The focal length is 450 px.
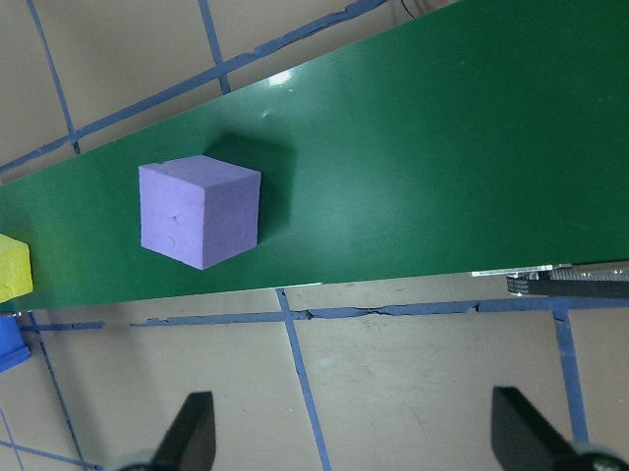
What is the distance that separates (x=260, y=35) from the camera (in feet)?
1.25

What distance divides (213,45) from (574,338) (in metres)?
0.38

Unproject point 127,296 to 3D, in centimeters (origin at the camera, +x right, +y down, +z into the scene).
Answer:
(-18.7, 6.1, 44.5)

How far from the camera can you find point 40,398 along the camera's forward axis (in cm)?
76.0

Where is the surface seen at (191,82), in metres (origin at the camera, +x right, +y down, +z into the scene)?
(-0.121, -0.144, 0.432)

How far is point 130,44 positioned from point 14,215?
0.777 ft

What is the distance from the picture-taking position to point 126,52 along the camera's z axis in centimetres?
46.4

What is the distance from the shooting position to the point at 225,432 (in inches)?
21.37

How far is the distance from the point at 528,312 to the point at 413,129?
169 mm

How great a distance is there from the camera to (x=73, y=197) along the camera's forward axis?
0.45 m

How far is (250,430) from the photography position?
0.52 meters

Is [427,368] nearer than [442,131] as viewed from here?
No

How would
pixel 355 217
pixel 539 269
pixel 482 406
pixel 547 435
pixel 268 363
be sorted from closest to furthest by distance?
pixel 547 435, pixel 539 269, pixel 355 217, pixel 482 406, pixel 268 363

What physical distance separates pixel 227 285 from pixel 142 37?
0.876 feet

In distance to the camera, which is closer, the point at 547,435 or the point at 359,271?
the point at 547,435

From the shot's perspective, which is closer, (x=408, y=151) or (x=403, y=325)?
(x=408, y=151)

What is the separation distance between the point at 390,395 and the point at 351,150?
0.24 meters

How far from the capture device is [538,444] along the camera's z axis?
114mm

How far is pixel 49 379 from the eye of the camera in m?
0.73

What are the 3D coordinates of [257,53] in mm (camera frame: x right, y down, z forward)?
(-52, -155, 388)

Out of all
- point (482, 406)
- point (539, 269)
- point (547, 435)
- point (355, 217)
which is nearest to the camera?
point (547, 435)

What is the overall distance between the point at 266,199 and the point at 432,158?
12.5cm

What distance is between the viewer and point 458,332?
1.197 ft
